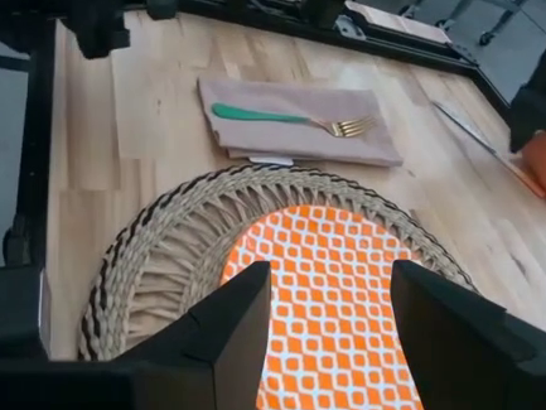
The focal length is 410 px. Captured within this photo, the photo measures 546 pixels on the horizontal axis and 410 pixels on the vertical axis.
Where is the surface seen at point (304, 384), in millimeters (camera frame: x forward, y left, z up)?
(283, -22, -125)

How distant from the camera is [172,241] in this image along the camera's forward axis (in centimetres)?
33.0

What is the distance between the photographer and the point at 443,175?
543 millimetres

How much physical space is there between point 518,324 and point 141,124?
385 mm

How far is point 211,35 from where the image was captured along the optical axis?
1.773ft

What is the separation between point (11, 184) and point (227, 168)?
100.9cm

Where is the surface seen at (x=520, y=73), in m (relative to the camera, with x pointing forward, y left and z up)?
(3.383, -2.125, 1.128)

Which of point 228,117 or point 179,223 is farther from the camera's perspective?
point 228,117

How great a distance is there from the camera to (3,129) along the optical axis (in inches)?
49.26

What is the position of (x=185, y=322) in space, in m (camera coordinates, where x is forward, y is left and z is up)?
(0.070, 0.015, -0.020)

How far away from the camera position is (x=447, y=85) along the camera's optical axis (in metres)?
0.736

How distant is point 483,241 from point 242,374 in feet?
1.615

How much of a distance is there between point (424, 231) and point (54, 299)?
36.2 centimetres

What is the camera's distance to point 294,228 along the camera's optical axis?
362 mm

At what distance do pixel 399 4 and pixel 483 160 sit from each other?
3132mm

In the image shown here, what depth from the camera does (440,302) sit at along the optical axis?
7.7 cm

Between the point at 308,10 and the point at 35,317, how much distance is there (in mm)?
569

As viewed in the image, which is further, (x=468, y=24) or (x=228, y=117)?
(x=468, y=24)

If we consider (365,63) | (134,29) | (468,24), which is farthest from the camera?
(468,24)

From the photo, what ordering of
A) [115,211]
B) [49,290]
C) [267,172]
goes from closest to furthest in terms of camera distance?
[49,290] → [115,211] → [267,172]

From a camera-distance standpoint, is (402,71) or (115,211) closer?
(115,211)

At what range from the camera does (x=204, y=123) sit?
0.433 metres

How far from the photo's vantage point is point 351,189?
0.446 m
